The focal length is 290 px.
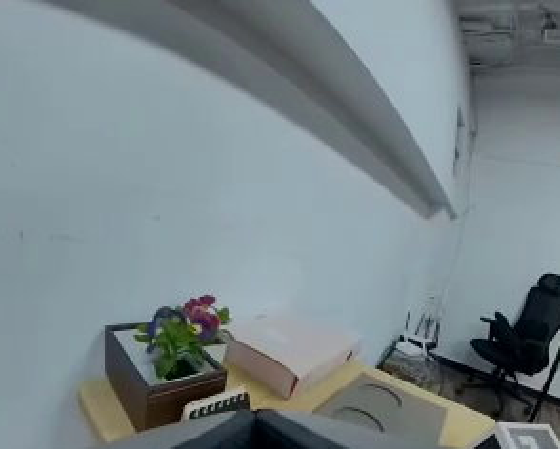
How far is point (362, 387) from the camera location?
47.3 centimetres

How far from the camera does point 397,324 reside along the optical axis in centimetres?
199.2

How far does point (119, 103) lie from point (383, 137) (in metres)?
0.99

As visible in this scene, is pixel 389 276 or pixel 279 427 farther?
pixel 389 276

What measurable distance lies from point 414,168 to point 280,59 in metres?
1.02

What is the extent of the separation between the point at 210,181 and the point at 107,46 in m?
0.30

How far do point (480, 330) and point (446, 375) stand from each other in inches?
21.38

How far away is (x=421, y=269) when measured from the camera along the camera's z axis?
2273 millimetres

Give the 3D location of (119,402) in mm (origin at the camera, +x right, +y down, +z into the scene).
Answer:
(-248, 270, 348)

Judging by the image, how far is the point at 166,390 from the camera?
0.982ft

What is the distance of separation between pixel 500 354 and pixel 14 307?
290.0 cm

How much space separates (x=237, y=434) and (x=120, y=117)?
0.48m

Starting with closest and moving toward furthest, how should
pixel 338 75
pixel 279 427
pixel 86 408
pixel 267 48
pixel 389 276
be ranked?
pixel 279 427 < pixel 86 408 < pixel 267 48 < pixel 338 75 < pixel 389 276

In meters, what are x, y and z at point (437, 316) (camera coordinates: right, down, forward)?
(1.550, 0.853, 2.554)

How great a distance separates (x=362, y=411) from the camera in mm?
394

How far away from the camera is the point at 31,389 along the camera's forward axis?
1.025 ft

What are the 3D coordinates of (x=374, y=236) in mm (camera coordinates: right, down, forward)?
(431, 50, 1300)

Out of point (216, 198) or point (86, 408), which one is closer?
point (86, 408)

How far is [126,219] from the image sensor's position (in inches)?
17.40

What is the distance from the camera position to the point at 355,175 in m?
1.06

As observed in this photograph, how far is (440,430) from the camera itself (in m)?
0.36

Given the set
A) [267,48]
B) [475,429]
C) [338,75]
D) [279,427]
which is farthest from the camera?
[338,75]

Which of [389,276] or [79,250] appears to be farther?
[389,276]
